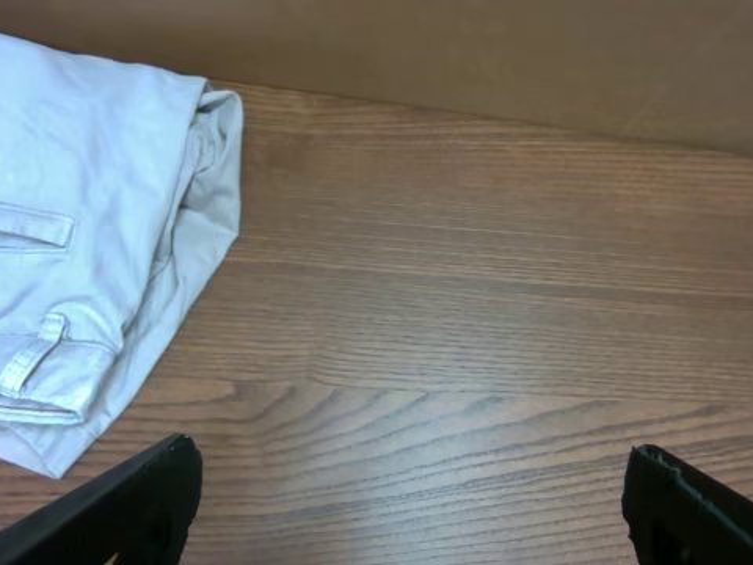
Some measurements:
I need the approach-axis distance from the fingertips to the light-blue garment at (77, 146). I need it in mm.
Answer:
Around 243 millimetres.
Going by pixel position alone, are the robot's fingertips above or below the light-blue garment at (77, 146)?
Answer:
Below.
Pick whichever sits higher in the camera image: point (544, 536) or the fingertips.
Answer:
The fingertips.
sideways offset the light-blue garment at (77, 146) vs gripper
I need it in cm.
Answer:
20.7 centimetres to the left.
